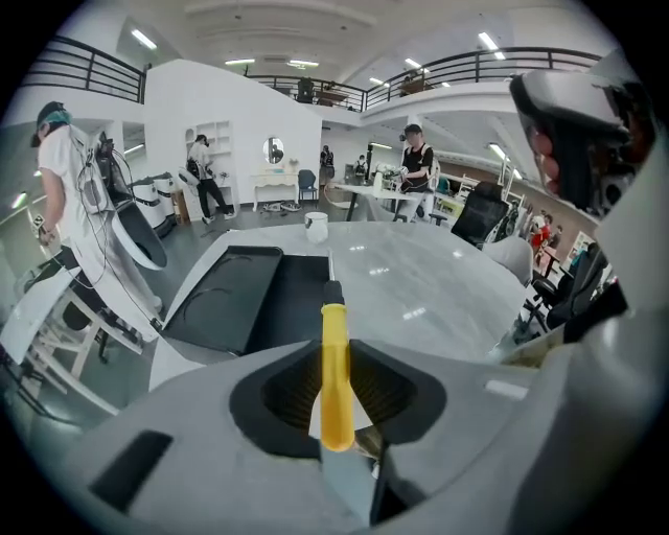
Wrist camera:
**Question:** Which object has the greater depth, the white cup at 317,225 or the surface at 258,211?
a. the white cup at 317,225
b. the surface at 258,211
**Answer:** b. the surface at 258,211

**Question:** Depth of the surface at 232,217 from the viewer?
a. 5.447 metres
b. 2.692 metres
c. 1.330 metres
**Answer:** b. 2.692 metres

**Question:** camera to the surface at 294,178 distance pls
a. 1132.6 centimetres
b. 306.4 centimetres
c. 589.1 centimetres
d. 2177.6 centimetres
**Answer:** b. 306.4 centimetres

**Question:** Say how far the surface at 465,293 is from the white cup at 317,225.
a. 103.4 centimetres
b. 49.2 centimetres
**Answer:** b. 49.2 centimetres

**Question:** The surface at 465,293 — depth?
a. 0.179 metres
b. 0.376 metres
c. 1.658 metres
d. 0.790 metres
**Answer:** b. 0.376 metres

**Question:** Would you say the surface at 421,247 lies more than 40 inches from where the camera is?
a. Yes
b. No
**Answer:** b. No

